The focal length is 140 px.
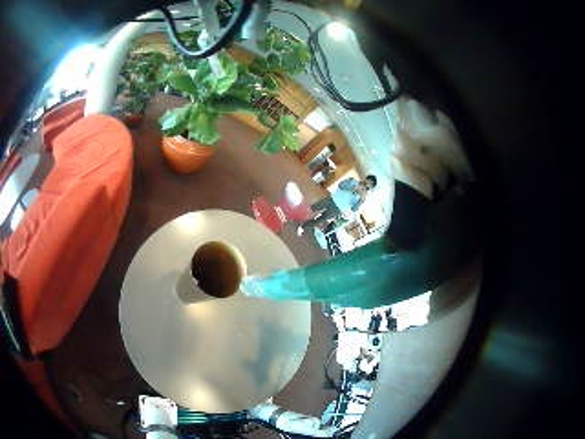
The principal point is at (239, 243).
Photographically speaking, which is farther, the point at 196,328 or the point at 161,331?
the point at 196,328

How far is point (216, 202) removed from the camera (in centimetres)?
175.9

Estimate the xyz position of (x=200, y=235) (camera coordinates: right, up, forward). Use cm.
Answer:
(-15.7, 3.4, 54.9)

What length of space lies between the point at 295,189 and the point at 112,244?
183.9 cm

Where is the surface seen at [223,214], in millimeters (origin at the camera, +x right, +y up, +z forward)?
(-71, 140, 663)

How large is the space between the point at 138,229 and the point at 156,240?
0.911 metres

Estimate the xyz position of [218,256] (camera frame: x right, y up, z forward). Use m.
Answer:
(-0.044, -0.031, 0.300)

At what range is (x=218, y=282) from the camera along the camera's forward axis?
1.104 ft

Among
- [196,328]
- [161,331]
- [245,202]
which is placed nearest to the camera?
[161,331]

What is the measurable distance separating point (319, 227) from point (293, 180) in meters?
1.867

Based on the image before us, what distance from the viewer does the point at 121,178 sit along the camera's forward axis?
2.547ft

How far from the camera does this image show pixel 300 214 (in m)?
1.407

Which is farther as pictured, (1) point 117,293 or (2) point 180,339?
(1) point 117,293

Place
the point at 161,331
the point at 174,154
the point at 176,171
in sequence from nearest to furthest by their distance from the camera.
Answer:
the point at 161,331, the point at 174,154, the point at 176,171

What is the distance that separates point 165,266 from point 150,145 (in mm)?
2247

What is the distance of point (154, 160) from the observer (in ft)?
4.948

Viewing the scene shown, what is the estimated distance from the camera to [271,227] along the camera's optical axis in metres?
1.422

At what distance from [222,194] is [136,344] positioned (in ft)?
6.215

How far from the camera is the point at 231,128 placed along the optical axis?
3.636 meters

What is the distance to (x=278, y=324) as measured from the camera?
550 millimetres

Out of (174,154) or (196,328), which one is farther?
(174,154)

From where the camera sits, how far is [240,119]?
14.792 ft

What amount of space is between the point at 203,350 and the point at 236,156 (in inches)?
129.88
